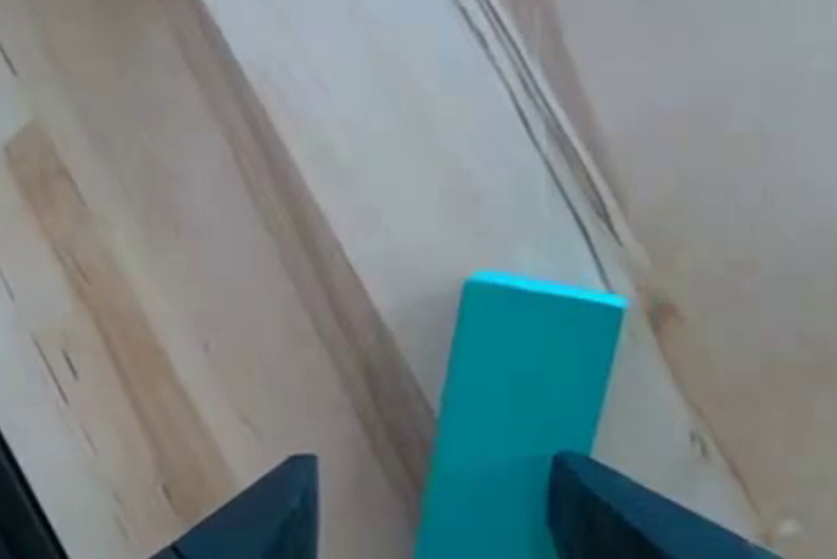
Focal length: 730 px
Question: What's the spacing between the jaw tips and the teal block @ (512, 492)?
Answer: The gap is 10 mm.

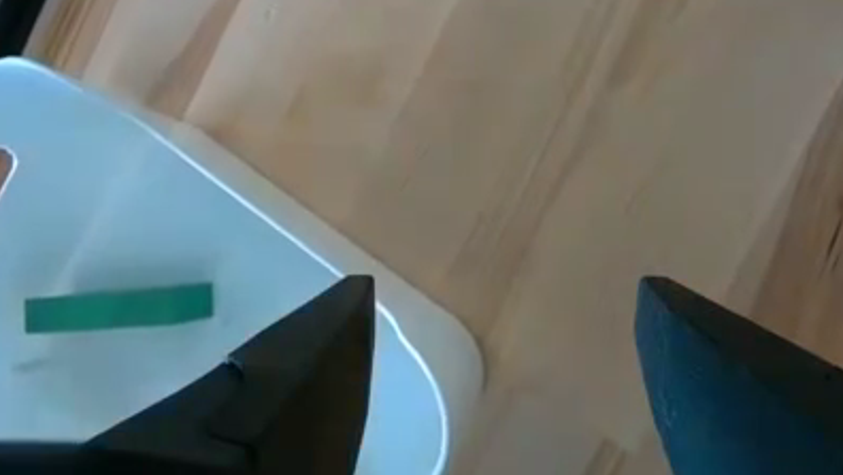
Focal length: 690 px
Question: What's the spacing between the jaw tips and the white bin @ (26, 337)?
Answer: The gap is 257 mm.

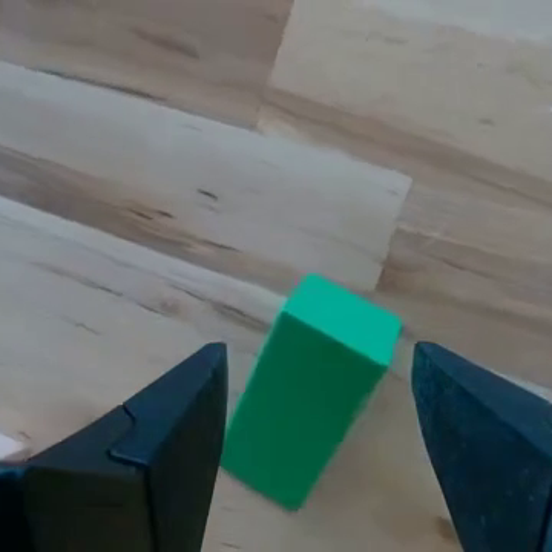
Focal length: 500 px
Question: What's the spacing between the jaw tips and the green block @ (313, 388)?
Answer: The gap is 24 mm.

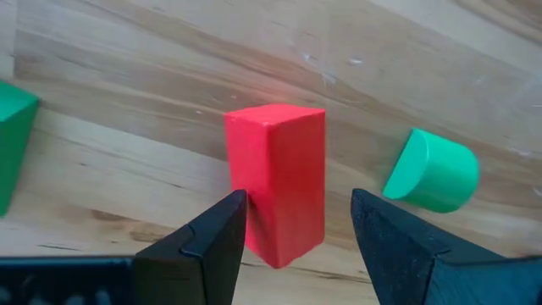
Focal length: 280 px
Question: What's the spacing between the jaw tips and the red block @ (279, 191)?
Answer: The gap is 12 mm.

